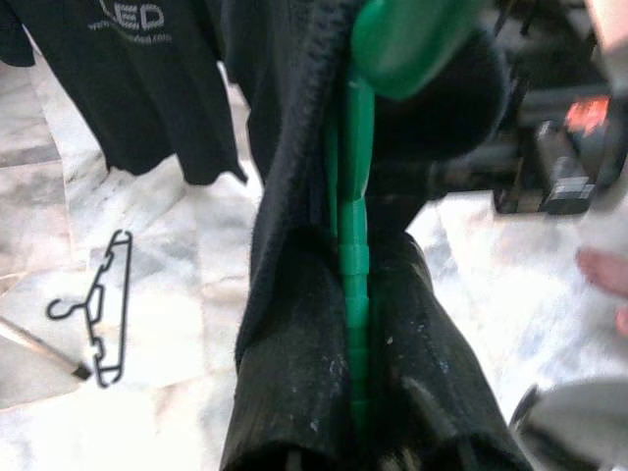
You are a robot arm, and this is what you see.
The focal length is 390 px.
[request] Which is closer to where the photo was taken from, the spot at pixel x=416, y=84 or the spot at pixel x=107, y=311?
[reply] the spot at pixel x=416, y=84
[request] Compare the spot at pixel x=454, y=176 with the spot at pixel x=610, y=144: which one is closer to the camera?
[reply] the spot at pixel x=610, y=144
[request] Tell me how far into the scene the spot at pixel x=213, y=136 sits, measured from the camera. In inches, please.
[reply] 31.5 inches
